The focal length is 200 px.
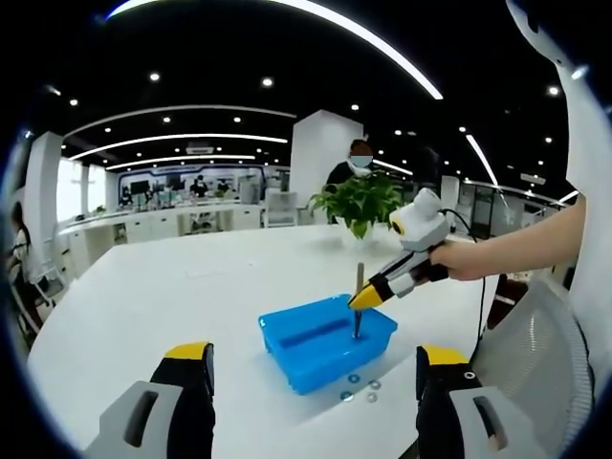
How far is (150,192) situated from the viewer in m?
3.704

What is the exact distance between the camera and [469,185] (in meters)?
4.051

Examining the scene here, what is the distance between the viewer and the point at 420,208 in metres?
0.245

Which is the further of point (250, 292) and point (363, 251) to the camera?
point (363, 251)

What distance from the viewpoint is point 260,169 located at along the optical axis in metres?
5.017

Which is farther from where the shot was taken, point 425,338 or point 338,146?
point 338,146

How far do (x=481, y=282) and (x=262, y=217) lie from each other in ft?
9.260

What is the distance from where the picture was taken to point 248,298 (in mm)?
412

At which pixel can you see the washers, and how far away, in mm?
[354,380], 223 mm

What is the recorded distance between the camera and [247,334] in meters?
0.301

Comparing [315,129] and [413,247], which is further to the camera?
[315,129]

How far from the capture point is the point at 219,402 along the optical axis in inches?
6.53

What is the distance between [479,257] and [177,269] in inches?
28.38

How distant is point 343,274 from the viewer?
57.4 cm

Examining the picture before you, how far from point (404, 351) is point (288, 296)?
0.268 m

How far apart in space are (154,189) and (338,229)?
16.927 feet

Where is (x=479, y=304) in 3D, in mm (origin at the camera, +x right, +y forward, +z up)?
(430, 392, -146)

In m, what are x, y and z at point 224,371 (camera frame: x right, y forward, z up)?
(-0.125, 0.215, -0.165)
